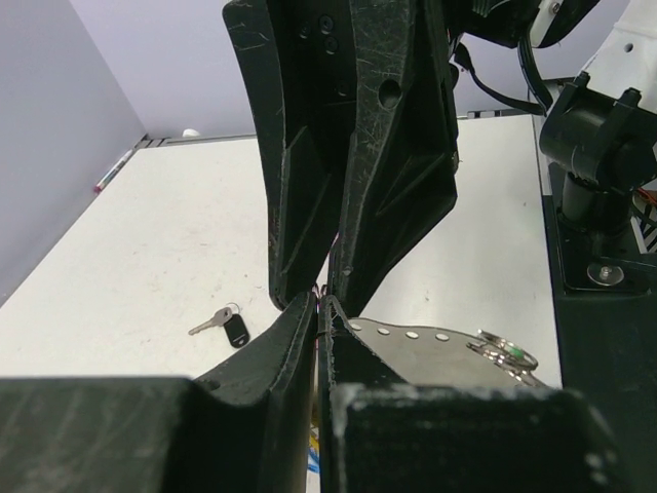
The spot at pixel (8, 158) lies at roughly 67.9 centimetres from the camera.
Looking through the camera, the black-headed key at (232, 327) is about 48.6 centimetres away.
Given the marker at (112, 172) and the spot at pixel (461, 107), the farther one from the lens is the marker at (112, 172).
The spot at pixel (648, 400) appears at a camera distance of 33.3 centimetres.
The estimated depth of the spot at pixel (18, 309) from the camera is 61.0 centimetres.
The camera sees the spot at pixel (461, 293) at a depth of 44.7 centimetres.
Along the camera's viewing axis, the spot at pixel (639, 252) is 42.3 centimetres out.
